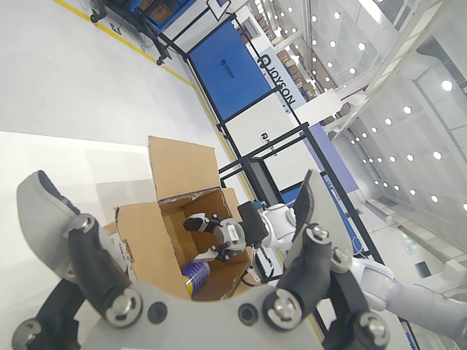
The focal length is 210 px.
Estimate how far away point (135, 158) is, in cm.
63.2
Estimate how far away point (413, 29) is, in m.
2.889
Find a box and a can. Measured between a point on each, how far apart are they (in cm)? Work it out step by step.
Box: at (154, 235), depth: about 32.3 cm
Can: at (195, 272), depth: about 51.4 cm
Offset in the image plane: about 16.6 cm
Depth offset = 51.4 - 32.3 = 19.1 cm
Straight-line distance = sqrt(offset in the image plane^2 + depth offset^2) = sqrt(16.6^2 + 19.1^2) = 25.3 cm
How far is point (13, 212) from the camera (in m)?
0.318
